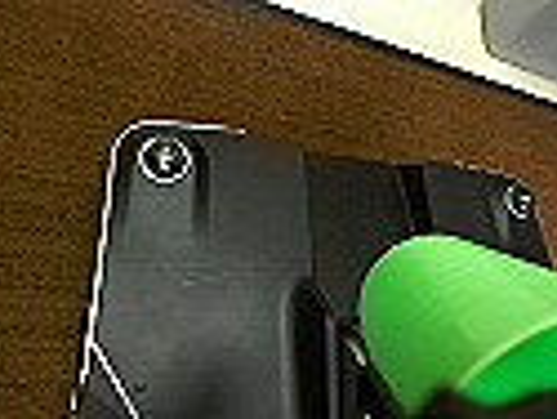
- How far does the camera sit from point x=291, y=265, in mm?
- 462 millimetres.
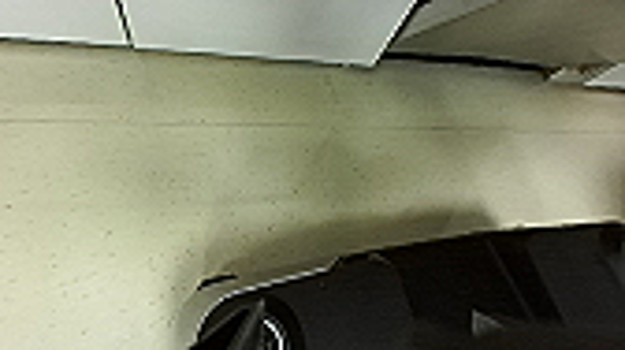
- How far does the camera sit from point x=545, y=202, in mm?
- 856 millimetres.
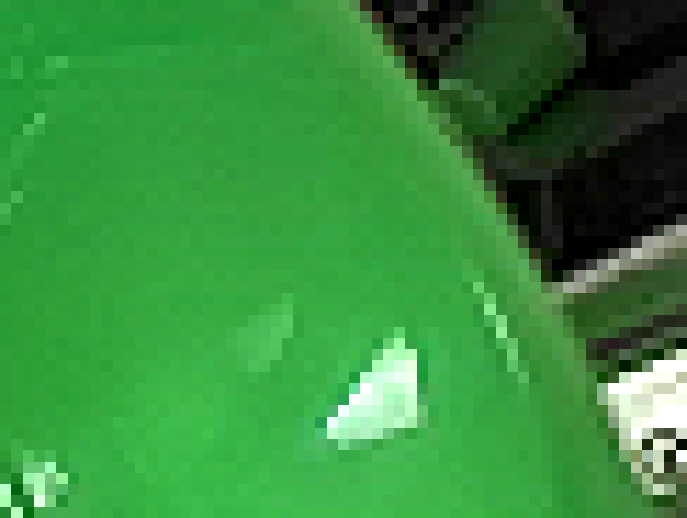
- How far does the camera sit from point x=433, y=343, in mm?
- 126 millimetres.
